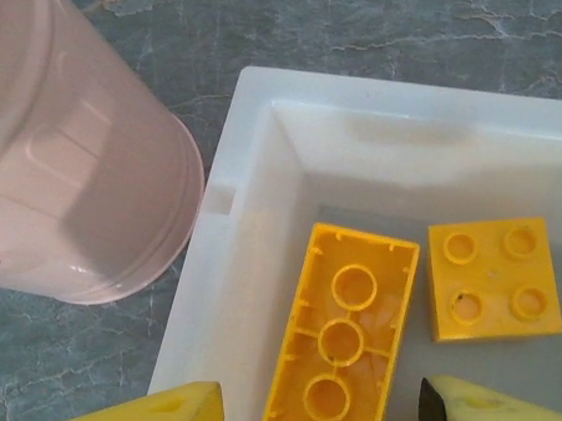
**If the photo were rotated 180 degrees, would the cup be to the right or left of the square yellow brick at pixel (494,278)?**
right

**In a pixel editor, which arrow, right or left, would you hold to drag a marker placed on the cup over to the long yellow brick at pixel (342,353)?**
right

**If this photo were printed on thin paper, held up to a light and viewed from the back, on which side would the square yellow brick at pixel (494,278) be: left or right?**
left

**Calling sorted(objects, key=lambda o: o.y) on pixel coordinates with y pointing down, which is first, the long yellow brick at pixel (342,353) or the square yellow brick at pixel (494,278)?**
the square yellow brick

**Suppose the containers at pixel (416,123) gets nudged to the right in the picture; would it end up more centred?**
no

